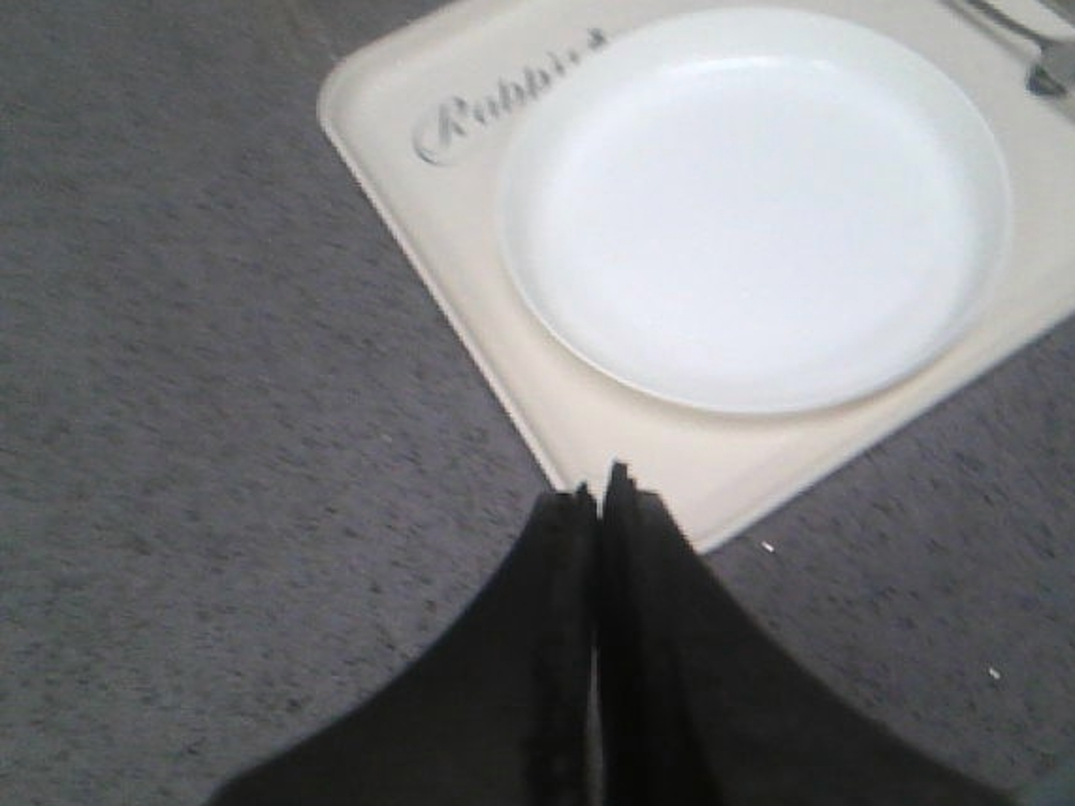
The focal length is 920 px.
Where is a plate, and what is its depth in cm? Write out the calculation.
Position in the image: (755, 209)
Opposite edges: (497, 210), (1010, 210)
Size in pixels = 1010 − 497 = 513 px
Physical size ≈ 18.6 cm
Distance = focal length × physical size ÷ size in pixels = 920 × 18.6 ÷ 513 = 33.4 cm
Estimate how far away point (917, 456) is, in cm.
30.1
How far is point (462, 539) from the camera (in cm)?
30.5
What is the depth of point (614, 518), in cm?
11.5
